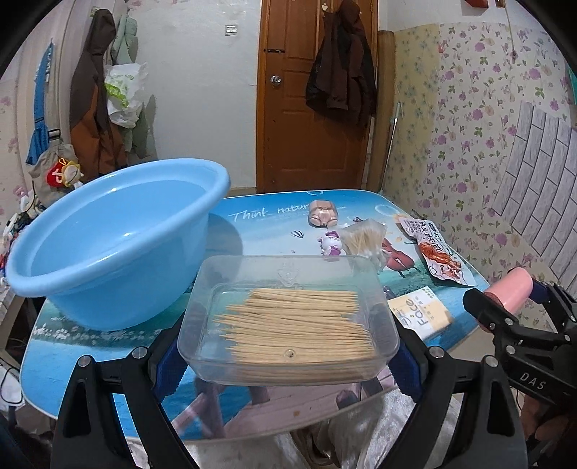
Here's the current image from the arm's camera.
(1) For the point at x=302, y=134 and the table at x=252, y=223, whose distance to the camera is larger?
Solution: The point at x=302, y=134.
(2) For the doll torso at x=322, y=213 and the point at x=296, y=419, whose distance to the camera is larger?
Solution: The doll torso at x=322, y=213.
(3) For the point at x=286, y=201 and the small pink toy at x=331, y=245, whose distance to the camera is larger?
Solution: The point at x=286, y=201.
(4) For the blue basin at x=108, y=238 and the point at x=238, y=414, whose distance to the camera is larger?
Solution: The blue basin at x=108, y=238.
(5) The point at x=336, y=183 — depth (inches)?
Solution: Roughly 70.1 in.
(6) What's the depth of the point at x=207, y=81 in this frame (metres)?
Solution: Roughly 1.113 m.
